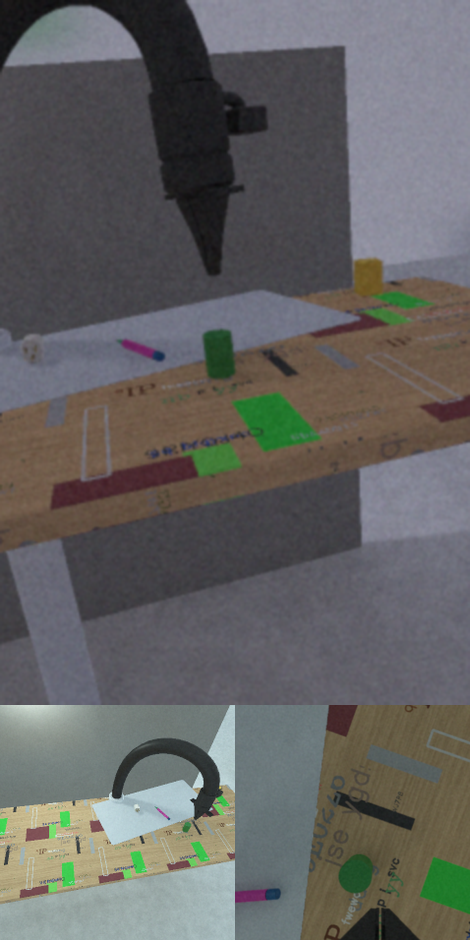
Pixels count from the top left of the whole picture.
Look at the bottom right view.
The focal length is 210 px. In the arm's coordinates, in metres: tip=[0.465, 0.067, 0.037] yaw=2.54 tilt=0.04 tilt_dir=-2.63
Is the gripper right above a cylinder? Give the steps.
Cylinder: at (356, 874)
Spot straight below the gripper: (378, 874)
Gap right in the picture: about -0.023 m
Gap up in the picture: about 0.011 m
Picture right, in the arm's axes = (cos(yaw), sin(yaw)) = (cos(2.54), sin(2.54)) = (-0.824, 0.566)
Picture up, in the arm's axes = (-sin(yaw), cos(yaw)) = (-0.566, -0.824)
Move = gap right * picture right + gap up * picture up = -0.023 * (-0.824, 0.566) + 0.011 * (-0.566, -0.824) = (0.013, -0.022) m
New position = tip + move = (0.465, 0.067) + (0.013, -0.022) = (0.478, 0.045) m
Distance to move = sqrt(0.013^2 + (-0.022)^2) = 0.026 m
Lined up (within 0.02 m)? 0.026 >= 0.02, so no
